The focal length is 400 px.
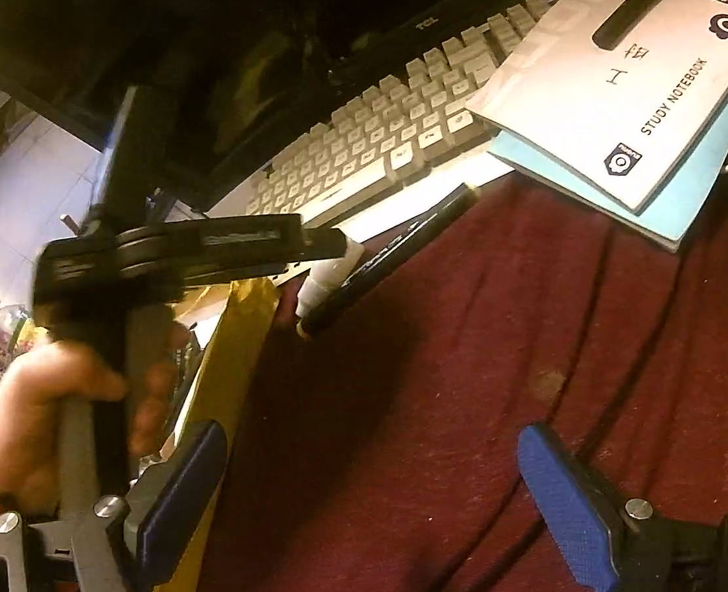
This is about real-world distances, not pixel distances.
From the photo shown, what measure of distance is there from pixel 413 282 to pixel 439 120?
0.117 meters

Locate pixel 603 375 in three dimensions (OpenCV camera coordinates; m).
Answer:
(0.089, 0.029, 0.129)

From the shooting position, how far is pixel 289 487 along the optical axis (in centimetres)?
20.7

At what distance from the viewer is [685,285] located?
0.120m

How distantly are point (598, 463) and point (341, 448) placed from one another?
12.8 cm

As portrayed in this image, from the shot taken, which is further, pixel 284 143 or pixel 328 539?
pixel 284 143

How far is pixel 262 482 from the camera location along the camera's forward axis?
0.734 feet

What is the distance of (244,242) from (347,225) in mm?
144

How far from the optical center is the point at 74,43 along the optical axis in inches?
10.53

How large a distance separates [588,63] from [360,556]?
0.273 meters

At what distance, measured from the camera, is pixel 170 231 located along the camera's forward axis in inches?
5.83

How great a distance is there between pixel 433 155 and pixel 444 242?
2.68 inches

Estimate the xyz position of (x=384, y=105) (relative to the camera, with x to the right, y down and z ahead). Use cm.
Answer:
(1.6, -15.8, 30.7)

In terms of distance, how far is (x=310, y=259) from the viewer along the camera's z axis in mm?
223

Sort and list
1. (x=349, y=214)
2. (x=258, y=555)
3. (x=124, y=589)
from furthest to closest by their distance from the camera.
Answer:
(x=349, y=214) → (x=258, y=555) → (x=124, y=589)

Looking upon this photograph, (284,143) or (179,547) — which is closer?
(179,547)

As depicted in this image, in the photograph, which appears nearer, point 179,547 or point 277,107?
point 179,547

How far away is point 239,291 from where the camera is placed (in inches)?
11.81

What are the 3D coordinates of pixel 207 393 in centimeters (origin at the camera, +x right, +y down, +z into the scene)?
(-10.6, 6.5, 25.2)

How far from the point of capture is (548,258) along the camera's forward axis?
0.574 ft

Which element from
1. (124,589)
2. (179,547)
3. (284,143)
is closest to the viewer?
(124,589)

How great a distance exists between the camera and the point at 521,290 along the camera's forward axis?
0.580 ft

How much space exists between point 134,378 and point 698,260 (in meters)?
0.248
